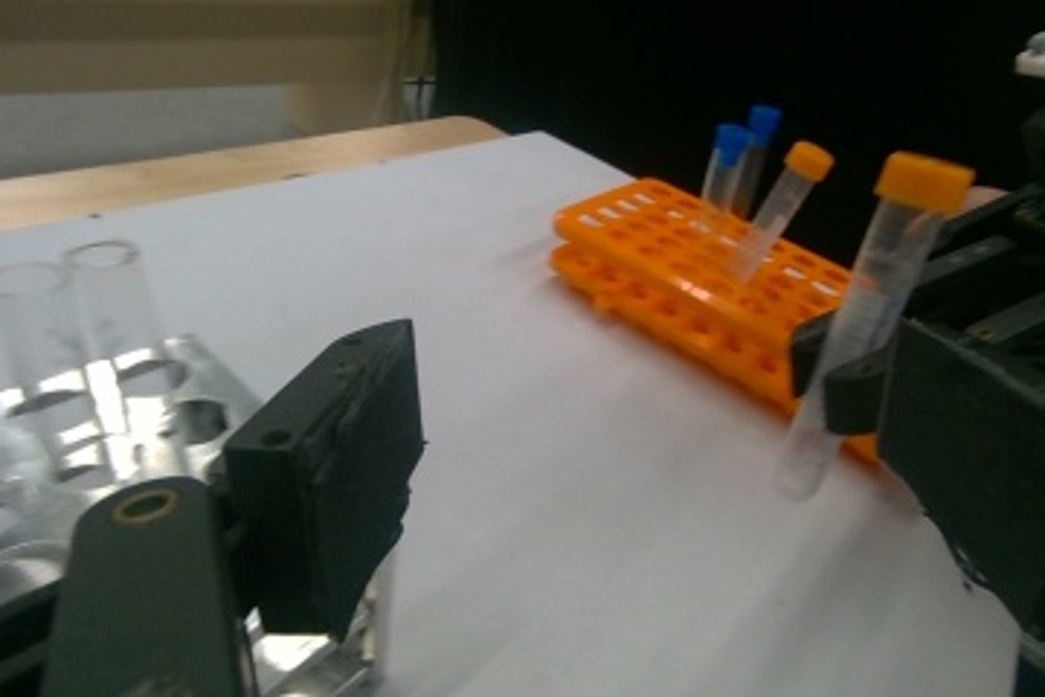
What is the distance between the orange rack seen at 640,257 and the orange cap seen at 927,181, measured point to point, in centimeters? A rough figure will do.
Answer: It's about 21 centimeters.
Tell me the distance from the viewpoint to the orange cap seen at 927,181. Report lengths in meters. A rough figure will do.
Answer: The orange cap seen at 927,181 sits about 0.16 meters away.
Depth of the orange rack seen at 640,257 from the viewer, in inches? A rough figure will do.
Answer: That's 14 inches.
